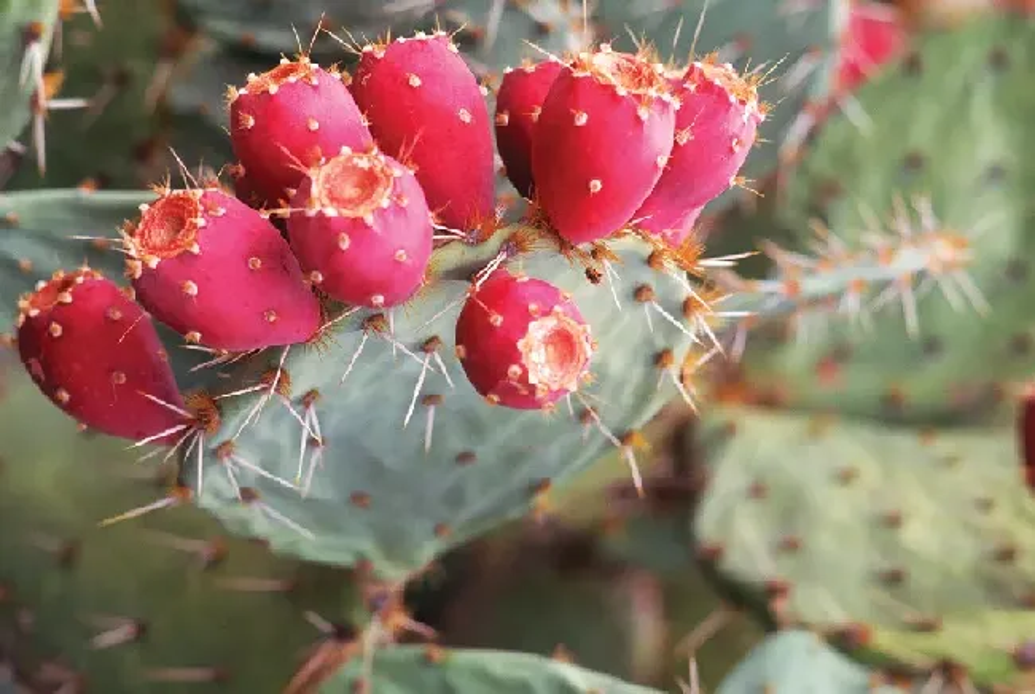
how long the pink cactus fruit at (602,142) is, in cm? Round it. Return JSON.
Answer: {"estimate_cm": 5}
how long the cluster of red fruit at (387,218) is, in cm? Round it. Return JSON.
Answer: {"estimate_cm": 22}
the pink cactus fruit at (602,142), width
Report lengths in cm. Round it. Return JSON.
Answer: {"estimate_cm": 4}
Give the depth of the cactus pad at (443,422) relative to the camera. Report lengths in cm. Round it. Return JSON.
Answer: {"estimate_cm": 58}
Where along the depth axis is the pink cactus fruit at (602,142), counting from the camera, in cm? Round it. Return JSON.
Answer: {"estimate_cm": 47}
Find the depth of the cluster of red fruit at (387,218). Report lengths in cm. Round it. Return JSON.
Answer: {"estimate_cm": 46}
